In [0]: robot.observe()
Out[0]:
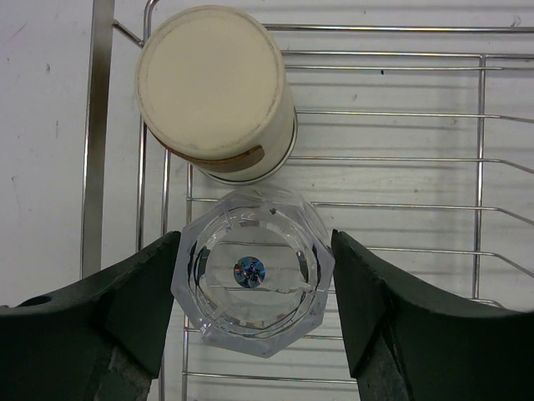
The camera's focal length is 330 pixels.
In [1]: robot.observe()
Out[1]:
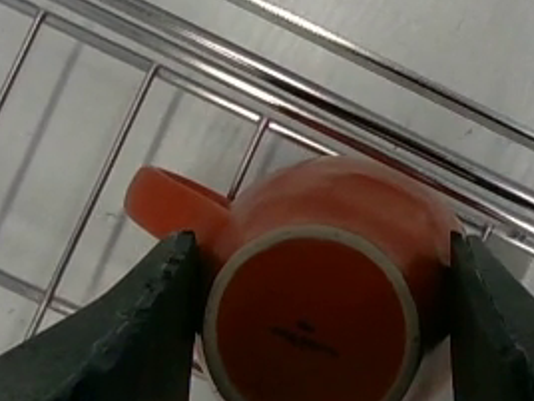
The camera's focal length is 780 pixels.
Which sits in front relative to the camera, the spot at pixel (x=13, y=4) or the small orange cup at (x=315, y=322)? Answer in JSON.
{"answer": "small orange cup at (x=315, y=322)"}
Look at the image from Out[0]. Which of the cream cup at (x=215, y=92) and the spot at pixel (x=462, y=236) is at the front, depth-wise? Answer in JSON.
{"answer": "cream cup at (x=215, y=92)"}
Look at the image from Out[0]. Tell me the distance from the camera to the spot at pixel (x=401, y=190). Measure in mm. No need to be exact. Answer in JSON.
{"answer_mm": 237}
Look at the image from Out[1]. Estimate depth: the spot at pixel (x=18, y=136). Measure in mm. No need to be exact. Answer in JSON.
{"answer_mm": 221}
